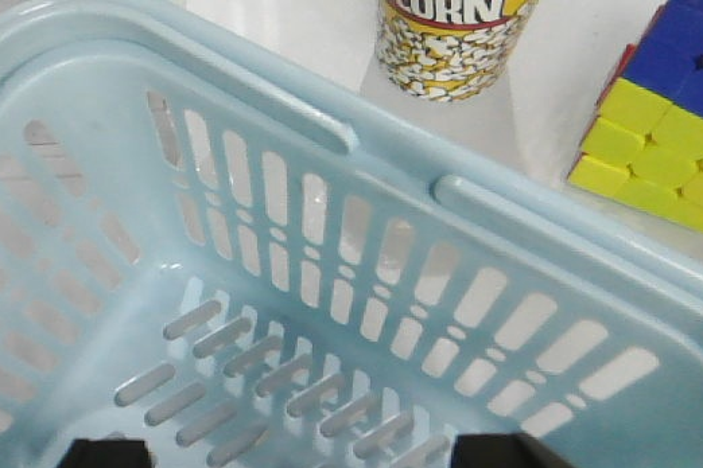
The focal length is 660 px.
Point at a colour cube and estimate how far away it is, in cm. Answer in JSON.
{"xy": [651, 148], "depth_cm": 35.8}
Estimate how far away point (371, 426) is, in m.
0.37
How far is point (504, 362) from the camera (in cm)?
29.2
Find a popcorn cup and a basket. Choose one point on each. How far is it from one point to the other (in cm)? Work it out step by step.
Popcorn cup: pixel (445, 50), depth ≈ 38.9 cm
Basket: pixel (136, 229), depth ≈ 36.0 cm
Offset in the image plane ≈ 20.4 cm
Depth offset = 38.9 - 36.0 = 2.9 cm
Total distance = √(offset in the image plane² + depth offset²) = √(20.4² + 2.9²) = 20.6 cm
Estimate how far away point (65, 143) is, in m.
0.28
